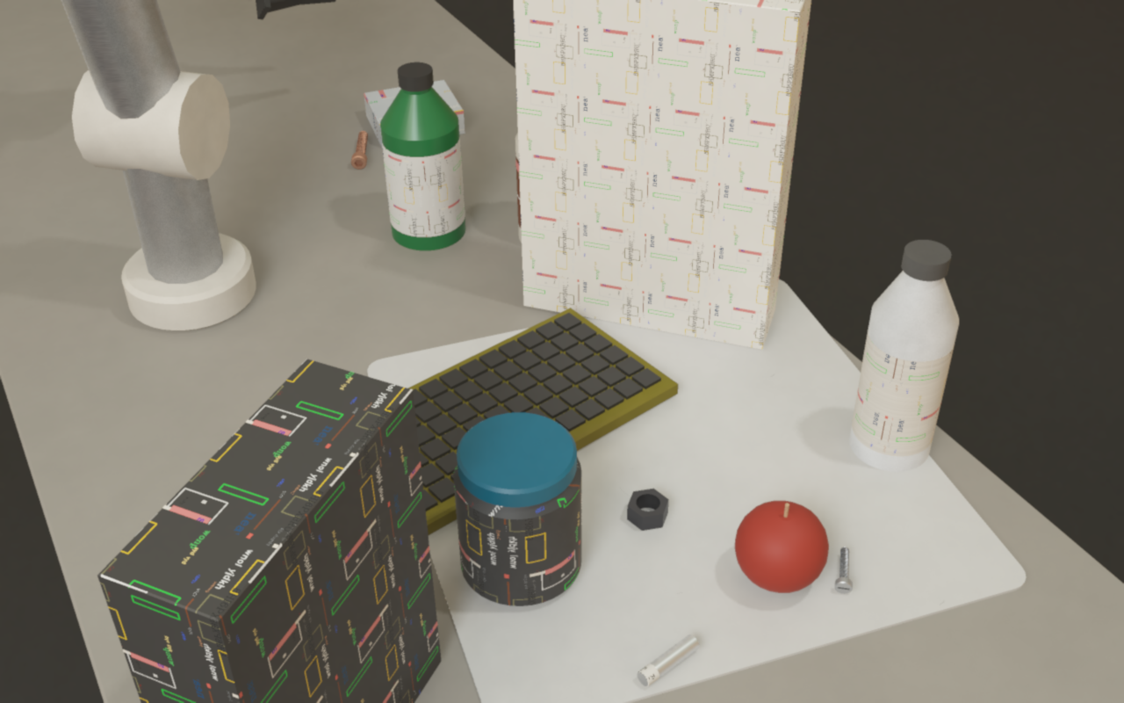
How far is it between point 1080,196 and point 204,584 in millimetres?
2700

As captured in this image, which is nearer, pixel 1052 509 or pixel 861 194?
pixel 1052 509

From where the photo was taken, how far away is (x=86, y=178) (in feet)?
4.145

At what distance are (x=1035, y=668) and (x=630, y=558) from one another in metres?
0.262

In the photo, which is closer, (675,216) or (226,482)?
(226,482)

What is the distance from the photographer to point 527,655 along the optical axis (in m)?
0.794

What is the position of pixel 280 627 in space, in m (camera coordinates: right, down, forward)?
(-0.130, 0.128, 0.591)

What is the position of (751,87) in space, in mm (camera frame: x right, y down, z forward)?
(133, -186, 900)

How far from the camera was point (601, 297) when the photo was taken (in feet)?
3.455

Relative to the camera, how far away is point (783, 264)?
8.747 feet

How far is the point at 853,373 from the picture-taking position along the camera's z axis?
1.009 metres

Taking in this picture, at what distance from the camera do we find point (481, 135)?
1325 millimetres

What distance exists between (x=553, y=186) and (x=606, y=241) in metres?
0.061

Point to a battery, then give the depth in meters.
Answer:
[667, 660], 0.778 meters

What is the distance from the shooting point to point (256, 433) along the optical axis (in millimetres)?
631

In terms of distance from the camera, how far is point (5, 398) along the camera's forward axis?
7.694ft

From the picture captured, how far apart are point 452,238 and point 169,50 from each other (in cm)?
30.9

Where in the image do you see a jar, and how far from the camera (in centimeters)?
(519,509), 77.0 centimeters

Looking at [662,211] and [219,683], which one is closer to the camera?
[219,683]
